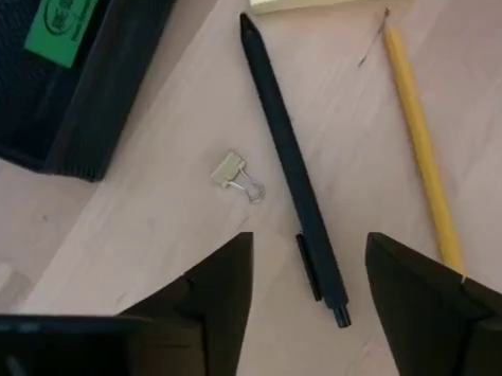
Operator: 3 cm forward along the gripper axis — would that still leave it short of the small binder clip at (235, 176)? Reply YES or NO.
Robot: YES
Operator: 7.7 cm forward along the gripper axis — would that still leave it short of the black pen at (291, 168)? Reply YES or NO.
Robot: NO
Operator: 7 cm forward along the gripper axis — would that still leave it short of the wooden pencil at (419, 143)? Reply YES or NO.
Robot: NO
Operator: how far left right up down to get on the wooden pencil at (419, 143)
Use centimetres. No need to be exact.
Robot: 6 cm right and 2 cm up in the end effector's frame.
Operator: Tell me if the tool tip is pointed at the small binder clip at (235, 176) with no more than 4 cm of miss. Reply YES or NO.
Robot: YES
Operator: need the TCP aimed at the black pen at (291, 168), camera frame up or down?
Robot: Shift up, then it points at the black pen at (291, 168).
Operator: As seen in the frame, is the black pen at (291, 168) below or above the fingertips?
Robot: The black pen at (291, 168) appears above the fingertips in the frame.
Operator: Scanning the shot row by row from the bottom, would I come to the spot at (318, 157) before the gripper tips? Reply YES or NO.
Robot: NO.
